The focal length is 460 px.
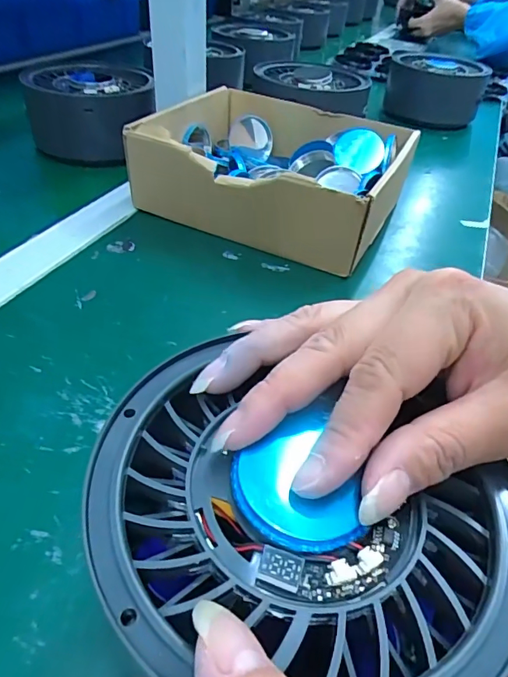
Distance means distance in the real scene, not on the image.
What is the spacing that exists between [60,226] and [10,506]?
0.253 metres

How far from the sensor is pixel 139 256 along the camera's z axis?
36.4 centimetres

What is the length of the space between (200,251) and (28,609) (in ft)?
0.888

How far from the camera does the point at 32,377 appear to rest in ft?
0.867

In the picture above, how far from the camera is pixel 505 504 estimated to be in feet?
0.493

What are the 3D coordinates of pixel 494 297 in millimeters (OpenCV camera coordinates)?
(79, -13, 151)

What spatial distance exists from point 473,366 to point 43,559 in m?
0.184

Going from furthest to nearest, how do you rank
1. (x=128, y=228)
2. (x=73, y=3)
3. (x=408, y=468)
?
(x=73, y=3)
(x=128, y=228)
(x=408, y=468)

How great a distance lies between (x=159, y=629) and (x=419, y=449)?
8.8 cm

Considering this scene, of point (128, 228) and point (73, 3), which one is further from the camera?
point (73, 3)

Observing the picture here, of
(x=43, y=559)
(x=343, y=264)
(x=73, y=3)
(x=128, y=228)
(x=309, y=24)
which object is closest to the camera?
(x=43, y=559)

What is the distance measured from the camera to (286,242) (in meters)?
0.366

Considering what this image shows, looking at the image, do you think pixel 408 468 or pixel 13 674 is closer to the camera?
pixel 408 468

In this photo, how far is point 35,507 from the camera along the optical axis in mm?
208

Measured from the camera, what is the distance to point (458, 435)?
14.4 centimetres

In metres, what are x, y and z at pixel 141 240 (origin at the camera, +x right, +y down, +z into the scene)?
(-0.093, -0.081, 0.383)

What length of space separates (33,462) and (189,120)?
0.356 m

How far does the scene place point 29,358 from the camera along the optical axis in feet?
0.902

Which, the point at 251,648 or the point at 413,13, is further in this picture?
the point at 413,13

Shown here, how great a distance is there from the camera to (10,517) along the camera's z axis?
0.204 meters

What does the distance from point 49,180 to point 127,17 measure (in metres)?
0.546

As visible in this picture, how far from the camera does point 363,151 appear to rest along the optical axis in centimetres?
42.7

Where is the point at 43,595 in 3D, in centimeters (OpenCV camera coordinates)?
(-8.3, 10.1, 18.2)
